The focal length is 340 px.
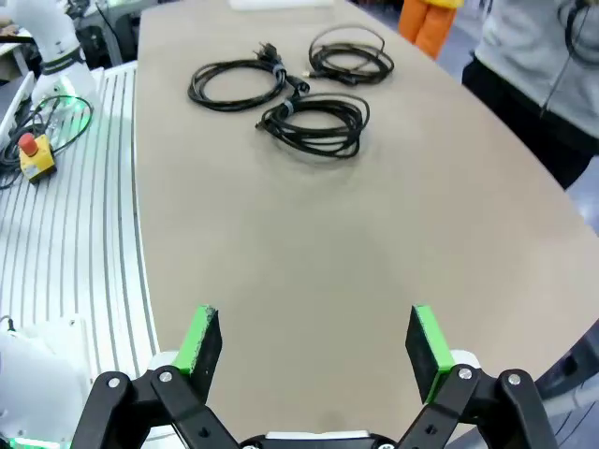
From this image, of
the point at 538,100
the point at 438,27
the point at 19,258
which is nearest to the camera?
the point at 19,258

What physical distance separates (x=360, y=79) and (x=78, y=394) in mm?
643

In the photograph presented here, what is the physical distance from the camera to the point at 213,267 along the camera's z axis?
326 millimetres

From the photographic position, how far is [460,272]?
33.4cm

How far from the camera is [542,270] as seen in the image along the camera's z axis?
0.338 meters

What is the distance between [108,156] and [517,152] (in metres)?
0.777

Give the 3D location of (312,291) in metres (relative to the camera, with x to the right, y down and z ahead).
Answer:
(0.010, 0.055, 0.316)

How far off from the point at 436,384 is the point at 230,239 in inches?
11.00

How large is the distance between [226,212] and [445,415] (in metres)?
0.325

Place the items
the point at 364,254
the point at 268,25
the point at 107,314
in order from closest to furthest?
the point at 364,254 < the point at 107,314 < the point at 268,25

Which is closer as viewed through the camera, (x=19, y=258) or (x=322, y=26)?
(x=19, y=258)

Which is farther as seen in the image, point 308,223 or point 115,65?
point 115,65

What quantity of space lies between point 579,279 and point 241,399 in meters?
0.428

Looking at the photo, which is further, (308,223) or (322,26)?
(322,26)

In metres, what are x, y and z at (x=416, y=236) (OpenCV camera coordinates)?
(0.127, 0.004, 0.358)

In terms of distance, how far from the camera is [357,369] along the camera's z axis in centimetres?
27.4

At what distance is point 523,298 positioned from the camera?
1.038 ft

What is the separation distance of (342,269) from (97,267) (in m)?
0.395

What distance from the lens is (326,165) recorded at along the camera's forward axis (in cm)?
41.4

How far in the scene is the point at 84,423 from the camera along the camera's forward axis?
0.066m

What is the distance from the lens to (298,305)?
30.7 cm

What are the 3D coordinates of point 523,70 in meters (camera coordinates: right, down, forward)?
(0.482, -0.352, 0.561)

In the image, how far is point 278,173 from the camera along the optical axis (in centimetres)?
40.3
